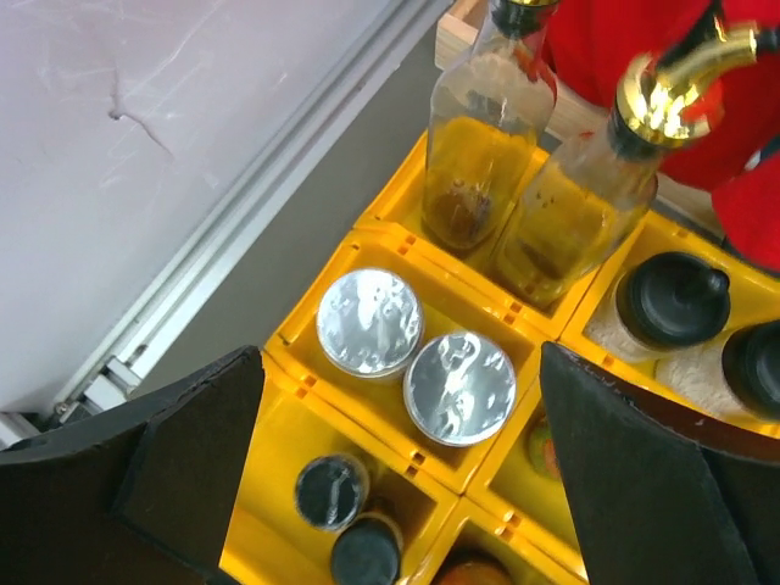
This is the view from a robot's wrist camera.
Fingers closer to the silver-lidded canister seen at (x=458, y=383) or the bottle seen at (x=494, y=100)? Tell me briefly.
The silver-lidded canister is closer.

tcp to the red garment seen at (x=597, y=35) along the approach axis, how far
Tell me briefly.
The red garment is 25.8cm ahead.

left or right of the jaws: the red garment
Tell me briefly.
Right, I think.

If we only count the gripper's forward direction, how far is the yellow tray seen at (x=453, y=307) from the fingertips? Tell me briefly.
Something like 14.5cm.

